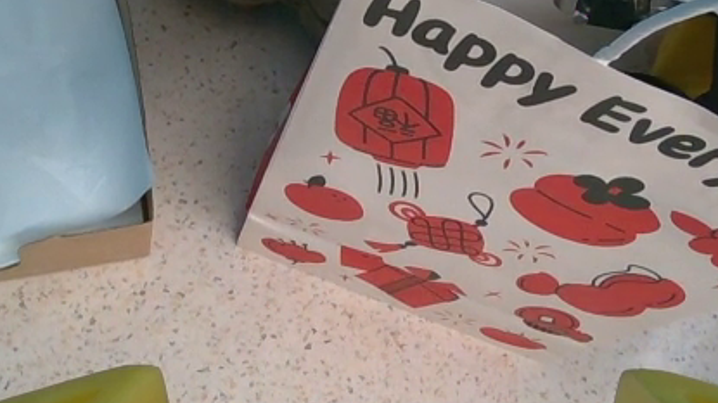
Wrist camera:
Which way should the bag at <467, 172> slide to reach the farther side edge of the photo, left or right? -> left
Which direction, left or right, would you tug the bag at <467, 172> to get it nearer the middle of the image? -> left
